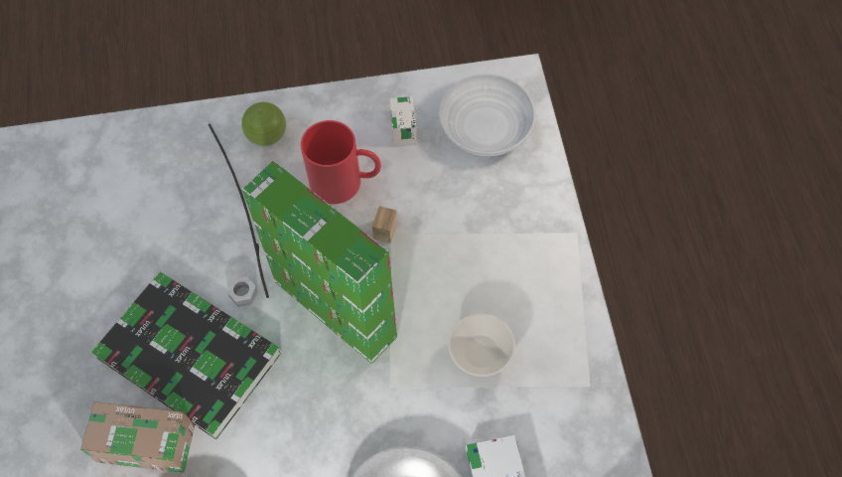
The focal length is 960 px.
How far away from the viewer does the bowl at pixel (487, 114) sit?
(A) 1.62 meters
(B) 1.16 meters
A
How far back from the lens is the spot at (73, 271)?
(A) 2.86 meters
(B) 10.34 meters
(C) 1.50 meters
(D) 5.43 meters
C
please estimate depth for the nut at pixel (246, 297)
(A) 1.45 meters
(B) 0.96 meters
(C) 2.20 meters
A
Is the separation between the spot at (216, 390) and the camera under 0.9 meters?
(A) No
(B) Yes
A
